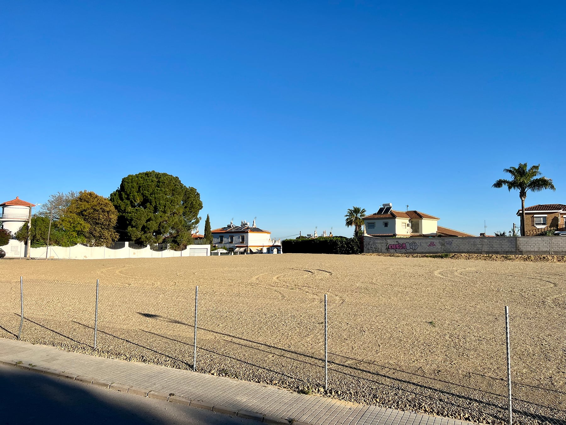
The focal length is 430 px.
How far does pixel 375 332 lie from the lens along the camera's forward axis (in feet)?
38.8

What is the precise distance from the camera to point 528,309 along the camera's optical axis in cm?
1545

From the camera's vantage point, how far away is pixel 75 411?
615cm

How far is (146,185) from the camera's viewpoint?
5822 cm

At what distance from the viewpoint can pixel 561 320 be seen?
1320 cm

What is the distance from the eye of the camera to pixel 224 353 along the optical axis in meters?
9.59

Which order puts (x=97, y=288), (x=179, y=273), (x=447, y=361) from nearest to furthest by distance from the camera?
1. (x=447, y=361)
2. (x=97, y=288)
3. (x=179, y=273)

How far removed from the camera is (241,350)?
32.5 ft

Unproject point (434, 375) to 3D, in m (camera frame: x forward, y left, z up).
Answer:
(8.08, -2.85, -3.06)

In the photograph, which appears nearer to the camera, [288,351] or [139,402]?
[139,402]

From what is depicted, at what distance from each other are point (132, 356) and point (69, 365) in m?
1.26

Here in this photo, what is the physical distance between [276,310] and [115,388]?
8784mm

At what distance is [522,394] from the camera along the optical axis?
686 cm

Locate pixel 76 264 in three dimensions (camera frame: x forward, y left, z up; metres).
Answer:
(38.94, 18.72, -4.69)

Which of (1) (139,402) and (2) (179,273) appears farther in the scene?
(2) (179,273)

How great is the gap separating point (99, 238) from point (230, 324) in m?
46.6

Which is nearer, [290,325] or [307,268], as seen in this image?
[290,325]

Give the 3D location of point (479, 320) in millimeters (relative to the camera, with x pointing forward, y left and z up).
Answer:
(13469, -6161, -3379)

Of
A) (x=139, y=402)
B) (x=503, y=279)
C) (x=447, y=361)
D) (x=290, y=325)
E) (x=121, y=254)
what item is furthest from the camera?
(x=121, y=254)

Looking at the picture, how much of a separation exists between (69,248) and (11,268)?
18332 millimetres

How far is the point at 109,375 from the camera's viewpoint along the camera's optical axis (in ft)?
24.8

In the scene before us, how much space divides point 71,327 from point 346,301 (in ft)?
33.3

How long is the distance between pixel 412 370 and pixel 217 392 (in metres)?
3.95
